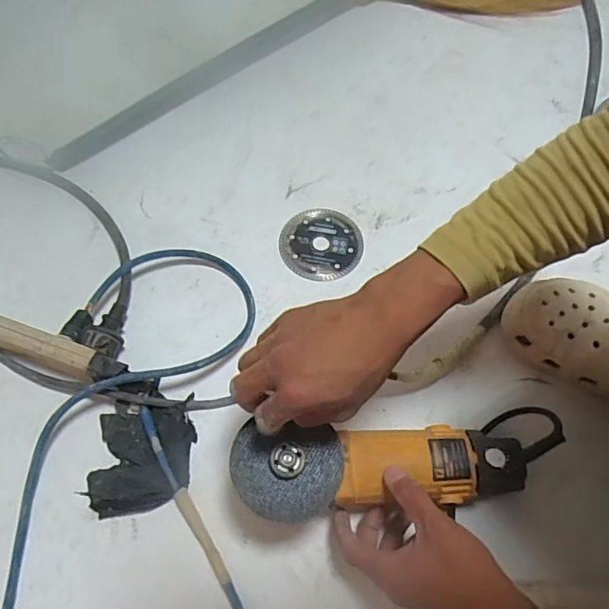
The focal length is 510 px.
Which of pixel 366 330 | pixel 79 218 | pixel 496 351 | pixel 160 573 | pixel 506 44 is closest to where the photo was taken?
pixel 366 330

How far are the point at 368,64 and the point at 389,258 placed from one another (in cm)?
33.2

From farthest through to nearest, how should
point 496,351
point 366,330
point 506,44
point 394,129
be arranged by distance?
point 506,44, point 394,129, point 496,351, point 366,330

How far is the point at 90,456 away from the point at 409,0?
78.6 cm

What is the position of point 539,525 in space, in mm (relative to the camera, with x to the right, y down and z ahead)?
(222, 209, 485)

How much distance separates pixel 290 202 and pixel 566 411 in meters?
0.39

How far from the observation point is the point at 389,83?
732 mm

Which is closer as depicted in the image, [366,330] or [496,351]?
[366,330]

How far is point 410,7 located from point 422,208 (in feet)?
1.24

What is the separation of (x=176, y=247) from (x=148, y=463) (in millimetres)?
239

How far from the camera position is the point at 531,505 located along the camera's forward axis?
496mm

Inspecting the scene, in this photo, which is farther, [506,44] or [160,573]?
[506,44]

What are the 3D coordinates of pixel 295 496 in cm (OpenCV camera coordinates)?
(-0.7, 15.2, 40.7)

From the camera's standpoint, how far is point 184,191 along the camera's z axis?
0.63m

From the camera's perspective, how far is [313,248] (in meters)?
0.61

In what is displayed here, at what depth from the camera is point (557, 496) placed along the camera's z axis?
499 millimetres

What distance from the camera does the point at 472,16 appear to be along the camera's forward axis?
794mm

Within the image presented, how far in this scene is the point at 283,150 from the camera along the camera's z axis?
67.4 centimetres

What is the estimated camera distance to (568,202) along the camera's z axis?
1.148ft

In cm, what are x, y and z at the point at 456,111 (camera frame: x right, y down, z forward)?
(21.4, -27.1, 71.9)

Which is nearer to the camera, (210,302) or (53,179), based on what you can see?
(210,302)

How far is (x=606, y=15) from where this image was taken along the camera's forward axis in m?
0.81

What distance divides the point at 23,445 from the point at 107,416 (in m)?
0.08
